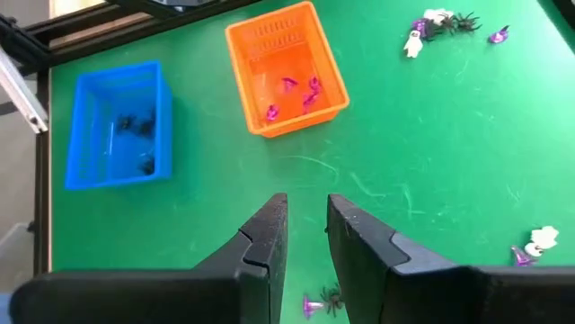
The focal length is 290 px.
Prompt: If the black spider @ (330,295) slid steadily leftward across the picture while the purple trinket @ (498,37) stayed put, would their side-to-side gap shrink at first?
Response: no

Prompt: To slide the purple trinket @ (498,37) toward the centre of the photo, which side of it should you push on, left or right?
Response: right

